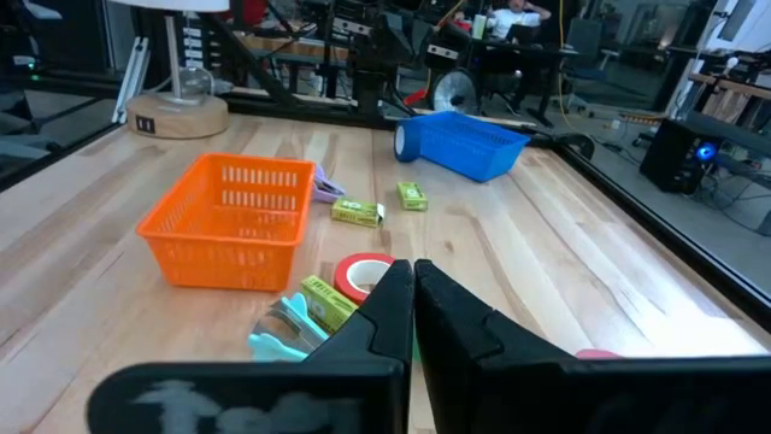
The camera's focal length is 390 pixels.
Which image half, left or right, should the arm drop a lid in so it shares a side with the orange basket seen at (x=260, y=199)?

Left

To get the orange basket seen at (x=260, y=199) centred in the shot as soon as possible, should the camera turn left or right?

Left

